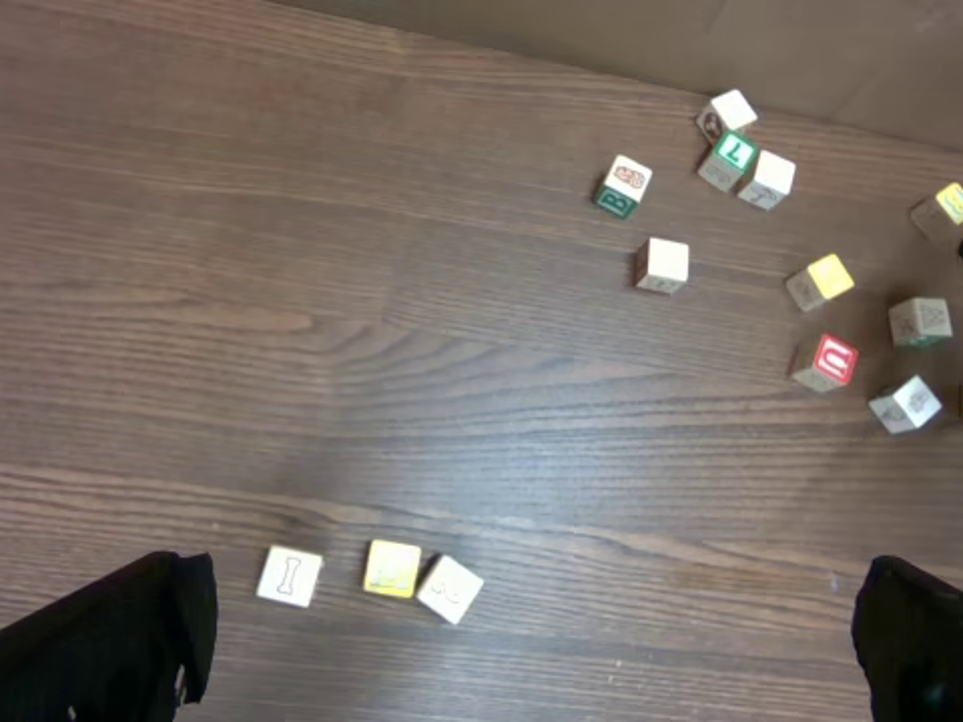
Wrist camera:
Which side of the acorn-marked cube at [622, 189] needs a block so the plain pale cube at [454, 584] can't slide sideways into it, left or right, from the camera's view? left
With x set to the plain pale cube at [454, 584]'s center column, would img[:, :x] contain the acorn-marked cube at [622, 189]'s center? no
With y measured upward from the image's bottom edge, which of the acorn-marked cube at [622, 189] or the yellow-faced cube at [392, 558] comes first when sorting by y descending? the acorn-marked cube
